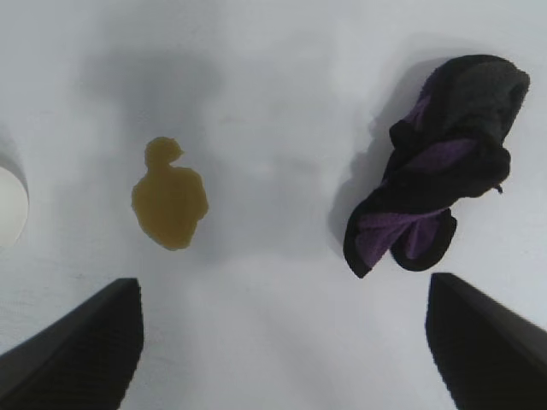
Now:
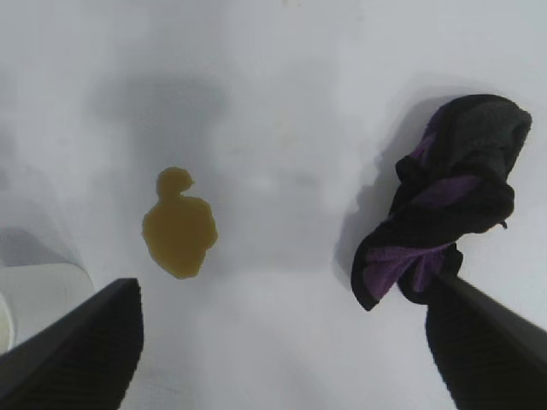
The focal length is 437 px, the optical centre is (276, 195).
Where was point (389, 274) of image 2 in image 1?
[382, 241]
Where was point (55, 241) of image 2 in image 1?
[43, 214]
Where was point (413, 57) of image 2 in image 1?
[408, 17]
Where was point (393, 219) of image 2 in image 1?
[386, 185]
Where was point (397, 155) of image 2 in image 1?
[391, 119]
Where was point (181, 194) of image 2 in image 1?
[170, 164]
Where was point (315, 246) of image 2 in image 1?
[308, 215]
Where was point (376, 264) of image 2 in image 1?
[369, 231]
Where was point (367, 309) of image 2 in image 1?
[360, 276]
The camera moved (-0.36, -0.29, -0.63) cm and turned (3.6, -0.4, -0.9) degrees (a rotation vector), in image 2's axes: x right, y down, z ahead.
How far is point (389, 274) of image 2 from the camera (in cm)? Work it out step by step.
In image 1: (382, 241)
Lens distortion: small
With the camera's turn undone = (382, 241) rotated by (-3.6, 0.4, 0.9) degrees = (385, 271)
Disparity in x = 385 - 389 = -4 px, too small to triangulate
Depth ~ 25.1 cm
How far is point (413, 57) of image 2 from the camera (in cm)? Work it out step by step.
In image 1: (408, 17)
Lens distortion: small
With the camera's turn undone = (408, 17) rotated by (-3.6, 0.4, 0.9) degrees = (411, 50)
Disparity in y = 50 - 57 = -7 px, too small to triangulate
Depth ~ 29.9 cm
